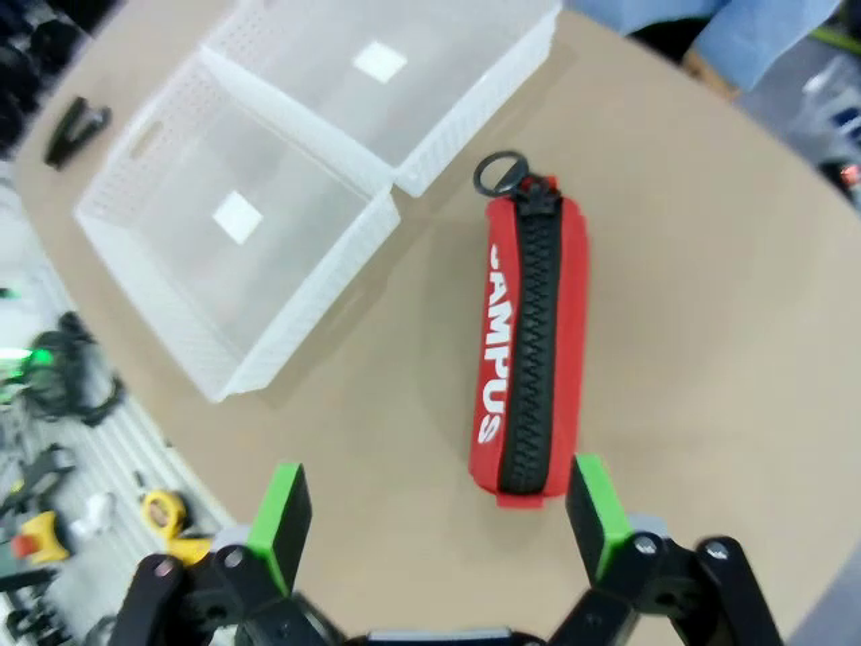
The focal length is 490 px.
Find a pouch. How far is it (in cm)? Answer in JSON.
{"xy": [532, 362], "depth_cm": 27.3}
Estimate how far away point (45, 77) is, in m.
2.05
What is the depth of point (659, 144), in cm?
37.1
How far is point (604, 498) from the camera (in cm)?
11.1
